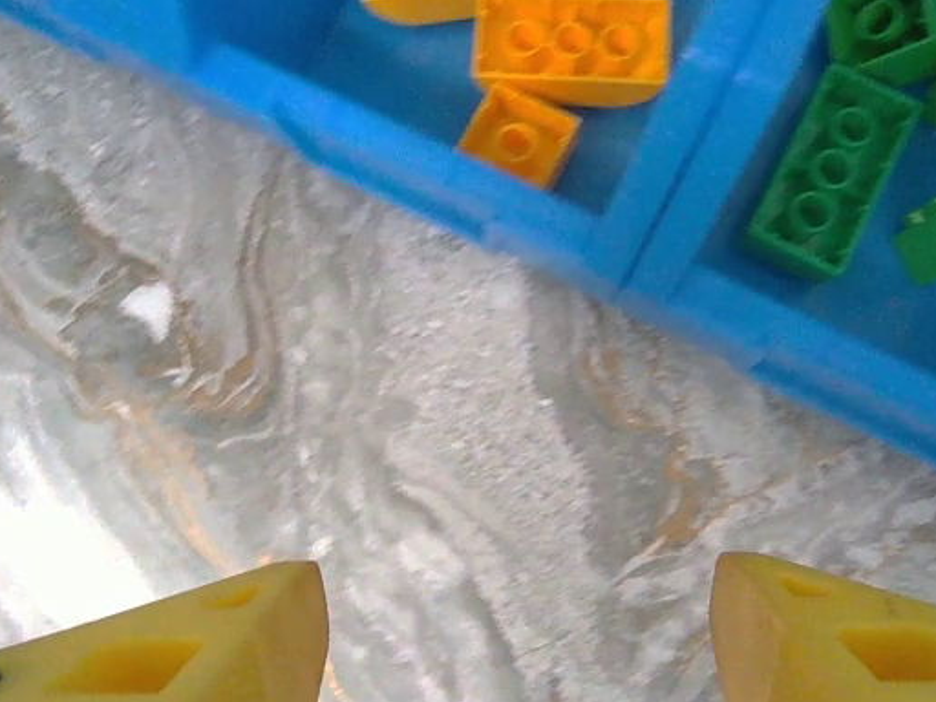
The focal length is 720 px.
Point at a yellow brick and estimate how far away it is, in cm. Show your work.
Pixel: (573, 48)
Edges: (476, 47), (670, 53)
Size in the image = sqrt((670 - 476)^2 + (53 - 47)^2) = 194 px
Physical size ≈ 6.4 cm
Depth = focal length * physical size / size in the image = 720 * 6.4 / 194 = 23.8 cm
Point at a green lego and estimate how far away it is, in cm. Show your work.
Pixel: (858, 125)
Edges: (786, 269), (876, 83)
Size in the image = sqrt((876 - 786)^2 + (269 - 83)^2) = 207 px
Physical size ≈ 6.7 cm
Depth = focal length * physical size / size in the image = 720 * 6.7 / 207 = 23.3 cm
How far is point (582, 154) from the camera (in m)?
0.253
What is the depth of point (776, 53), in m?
0.142
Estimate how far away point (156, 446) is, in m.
0.246
